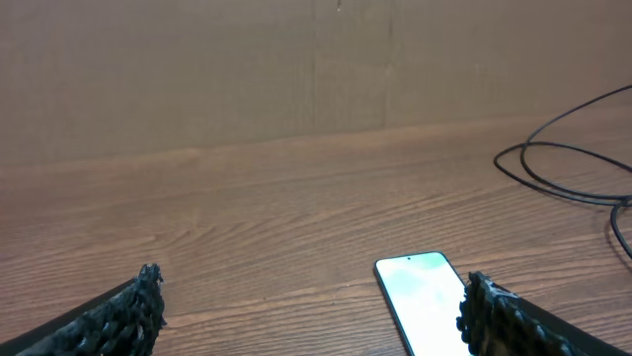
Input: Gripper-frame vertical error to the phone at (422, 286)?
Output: 14.9 centimeters down
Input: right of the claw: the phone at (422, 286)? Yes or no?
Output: yes
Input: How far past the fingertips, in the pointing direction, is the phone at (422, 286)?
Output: 15.3 centimeters
